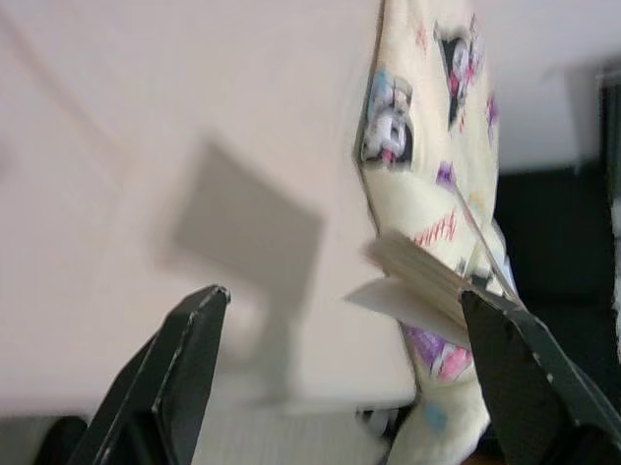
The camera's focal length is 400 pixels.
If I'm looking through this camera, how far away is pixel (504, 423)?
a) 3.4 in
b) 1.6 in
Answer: a
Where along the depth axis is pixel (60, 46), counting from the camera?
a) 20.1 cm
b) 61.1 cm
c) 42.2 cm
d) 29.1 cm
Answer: d
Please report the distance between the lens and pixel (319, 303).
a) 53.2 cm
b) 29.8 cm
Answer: a
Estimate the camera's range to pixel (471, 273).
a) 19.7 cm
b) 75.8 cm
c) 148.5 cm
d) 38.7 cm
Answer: b
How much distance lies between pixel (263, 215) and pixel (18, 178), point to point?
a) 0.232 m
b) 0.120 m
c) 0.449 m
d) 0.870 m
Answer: a
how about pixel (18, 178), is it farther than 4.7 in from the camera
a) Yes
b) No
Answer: a
